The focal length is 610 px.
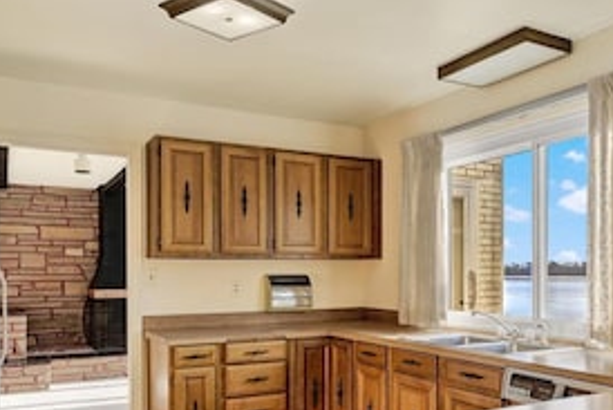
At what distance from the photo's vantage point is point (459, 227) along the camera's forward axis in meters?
4.30

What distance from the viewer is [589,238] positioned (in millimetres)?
2986

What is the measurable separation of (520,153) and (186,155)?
7.21 ft

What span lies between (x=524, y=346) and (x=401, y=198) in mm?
1561

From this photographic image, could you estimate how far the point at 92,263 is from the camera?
8.60 m

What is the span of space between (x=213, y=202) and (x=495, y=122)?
1.96 meters

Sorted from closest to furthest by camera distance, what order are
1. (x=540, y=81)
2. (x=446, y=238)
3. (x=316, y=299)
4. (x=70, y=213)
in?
(x=540, y=81)
(x=446, y=238)
(x=316, y=299)
(x=70, y=213)

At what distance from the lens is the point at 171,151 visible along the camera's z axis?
4182mm

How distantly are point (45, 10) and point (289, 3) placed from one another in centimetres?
116

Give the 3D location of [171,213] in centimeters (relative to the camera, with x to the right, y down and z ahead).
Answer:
(-88, 8, 414)

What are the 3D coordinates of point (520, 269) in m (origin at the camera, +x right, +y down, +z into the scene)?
(1.37, 0.42, 3.73)

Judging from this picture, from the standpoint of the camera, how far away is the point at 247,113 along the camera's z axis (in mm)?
4819

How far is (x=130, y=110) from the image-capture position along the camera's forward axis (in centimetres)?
445

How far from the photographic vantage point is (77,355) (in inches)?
301

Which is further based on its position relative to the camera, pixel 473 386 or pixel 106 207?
pixel 106 207

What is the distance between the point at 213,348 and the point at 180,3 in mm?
2032

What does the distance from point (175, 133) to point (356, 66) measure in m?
1.50

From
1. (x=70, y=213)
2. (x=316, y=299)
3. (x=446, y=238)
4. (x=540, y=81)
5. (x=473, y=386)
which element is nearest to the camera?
(x=473, y=386)

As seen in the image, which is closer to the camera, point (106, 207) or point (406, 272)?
point (406, 272)

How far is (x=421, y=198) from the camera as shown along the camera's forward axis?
4.30 metres

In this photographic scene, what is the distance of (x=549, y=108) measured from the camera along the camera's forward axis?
11.4 feet

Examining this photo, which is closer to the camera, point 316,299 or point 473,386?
point 473,386

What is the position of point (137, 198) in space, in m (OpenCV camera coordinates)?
(-1.15, -0.02, 4.38)
